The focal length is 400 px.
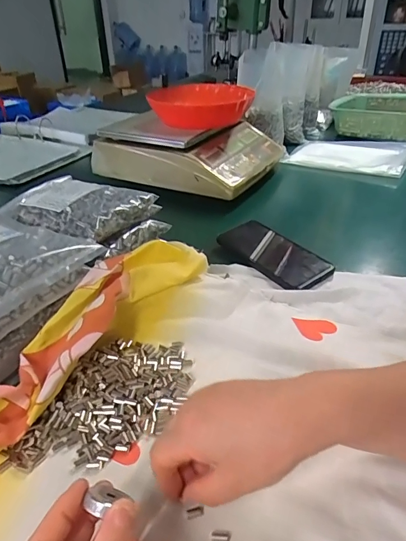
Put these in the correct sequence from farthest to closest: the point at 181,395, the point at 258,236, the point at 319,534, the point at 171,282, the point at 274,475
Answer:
1. the point at 258,236
2. the point at 171,282
3. the point at 181,395
4. the point at 319,534
5. the point at 274,475

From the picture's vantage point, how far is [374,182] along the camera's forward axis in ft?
2.643

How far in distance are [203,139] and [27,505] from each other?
0.609 m

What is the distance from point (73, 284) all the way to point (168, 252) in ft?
0.373

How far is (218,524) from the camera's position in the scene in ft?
0.902

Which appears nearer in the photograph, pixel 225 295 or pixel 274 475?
pixel 274 475

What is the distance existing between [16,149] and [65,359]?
2.768 ft

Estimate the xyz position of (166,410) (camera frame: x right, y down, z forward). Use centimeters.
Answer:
(-3.2, 12.3, 35.1)

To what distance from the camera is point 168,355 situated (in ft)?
1.342

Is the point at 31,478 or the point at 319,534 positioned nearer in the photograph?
the point at 319,534

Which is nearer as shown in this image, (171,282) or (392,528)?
(392,528)

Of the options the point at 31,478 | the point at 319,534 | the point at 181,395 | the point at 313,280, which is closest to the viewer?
the point at 319,534

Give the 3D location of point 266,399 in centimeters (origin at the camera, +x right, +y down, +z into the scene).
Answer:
(4.0, 8.1, 25.0)

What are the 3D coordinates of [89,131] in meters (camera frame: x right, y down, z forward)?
(-0.379, -0.465, 1.330)

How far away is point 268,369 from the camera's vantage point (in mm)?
384

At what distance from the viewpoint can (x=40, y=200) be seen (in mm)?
500

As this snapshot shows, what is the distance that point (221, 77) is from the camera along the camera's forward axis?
1.583m

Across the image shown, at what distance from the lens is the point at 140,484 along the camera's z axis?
0.299 metres

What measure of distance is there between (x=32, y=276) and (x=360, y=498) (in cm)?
33.0

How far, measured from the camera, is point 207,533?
270 mm

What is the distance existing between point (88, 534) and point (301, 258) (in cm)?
39.8

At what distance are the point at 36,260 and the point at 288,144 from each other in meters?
0.773

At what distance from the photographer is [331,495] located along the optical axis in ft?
0.948
